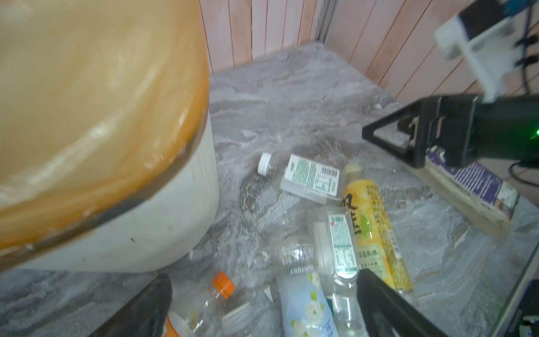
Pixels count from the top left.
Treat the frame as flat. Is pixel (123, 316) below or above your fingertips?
below
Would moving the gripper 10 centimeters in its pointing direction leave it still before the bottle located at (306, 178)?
yes
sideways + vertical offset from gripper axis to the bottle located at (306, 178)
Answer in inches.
right by 3.1 inches, down by 2.7 inches
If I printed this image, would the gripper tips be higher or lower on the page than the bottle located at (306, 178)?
lower
